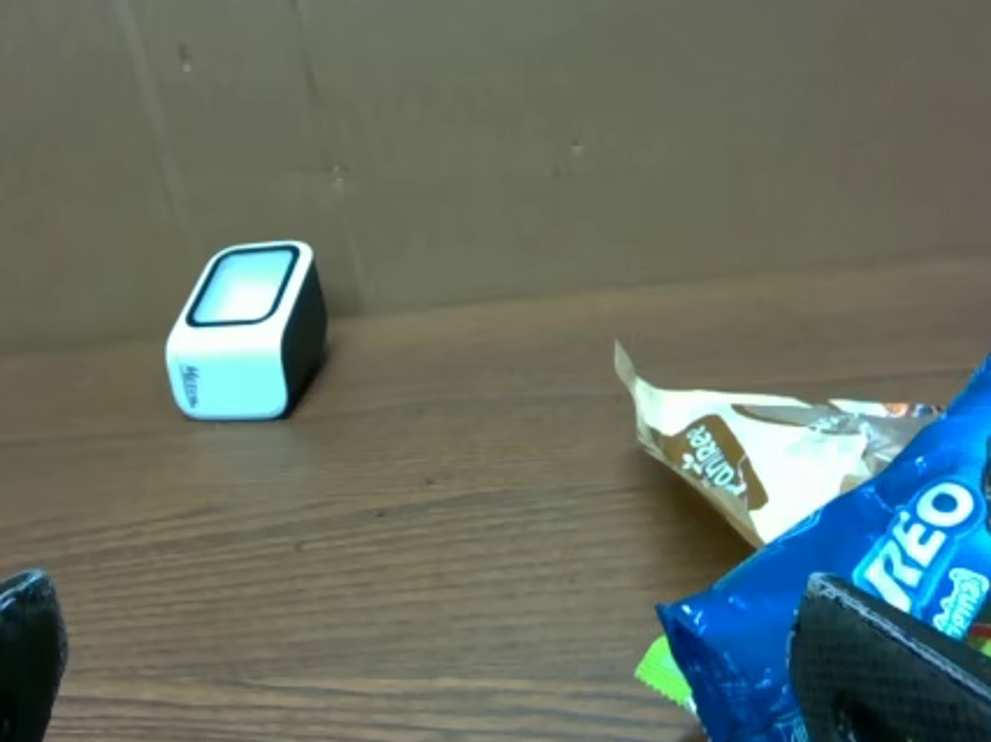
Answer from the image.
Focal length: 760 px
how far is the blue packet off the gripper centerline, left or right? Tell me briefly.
Best guess: 15.1 cm right.

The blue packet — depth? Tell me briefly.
22.1 cm or so.

